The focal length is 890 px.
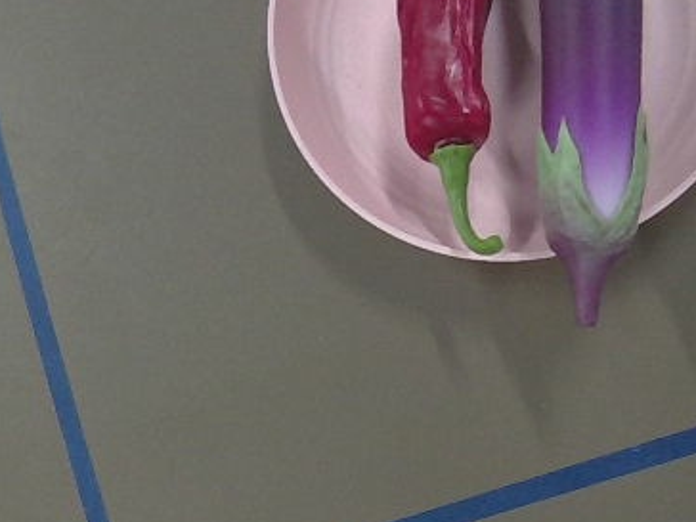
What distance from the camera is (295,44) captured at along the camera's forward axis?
387 millimetres

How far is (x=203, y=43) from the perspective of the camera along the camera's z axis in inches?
16.71

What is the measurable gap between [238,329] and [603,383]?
16.1 centimetres

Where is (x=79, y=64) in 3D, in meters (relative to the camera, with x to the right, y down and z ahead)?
(-0.126, -0.092, 0.440)

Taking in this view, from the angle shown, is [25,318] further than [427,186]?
Yes

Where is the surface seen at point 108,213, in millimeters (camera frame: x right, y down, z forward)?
(-110, -21, 425)

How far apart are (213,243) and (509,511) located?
17.6cm

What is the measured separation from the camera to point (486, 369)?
1.204 ft

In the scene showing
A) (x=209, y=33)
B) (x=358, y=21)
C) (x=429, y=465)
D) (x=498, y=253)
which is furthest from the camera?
(x=209, y=33)

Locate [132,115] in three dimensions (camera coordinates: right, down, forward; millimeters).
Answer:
(-99, -67, 429)

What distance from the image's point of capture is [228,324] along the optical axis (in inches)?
15.77

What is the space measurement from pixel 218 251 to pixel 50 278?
3.31 inches

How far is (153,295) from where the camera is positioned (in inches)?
16.23

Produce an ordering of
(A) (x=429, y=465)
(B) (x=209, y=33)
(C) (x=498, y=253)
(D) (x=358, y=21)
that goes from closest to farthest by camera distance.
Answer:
(C) (x=498, y=253) → (A) (x=429, y=465) → (D) (x=358, y=21) → (B) (x=209, y=33)

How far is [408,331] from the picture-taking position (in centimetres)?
37.8

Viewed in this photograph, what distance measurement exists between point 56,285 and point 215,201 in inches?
3.40

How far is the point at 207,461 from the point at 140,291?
8.4 cm

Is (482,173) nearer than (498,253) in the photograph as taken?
No

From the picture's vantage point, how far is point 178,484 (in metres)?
0.396

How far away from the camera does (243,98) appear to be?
0.415 m

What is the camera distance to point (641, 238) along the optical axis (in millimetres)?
358

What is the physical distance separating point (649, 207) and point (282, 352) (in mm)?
167

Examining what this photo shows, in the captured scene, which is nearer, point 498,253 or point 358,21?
point 498,253
